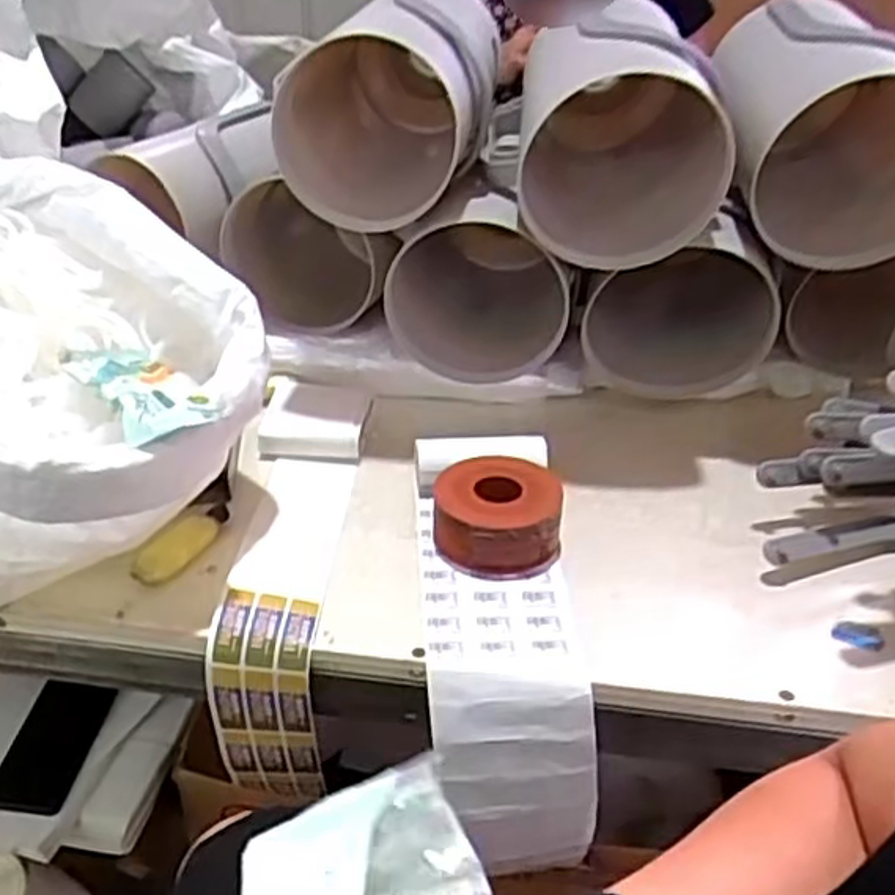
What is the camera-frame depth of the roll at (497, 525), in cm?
76.9
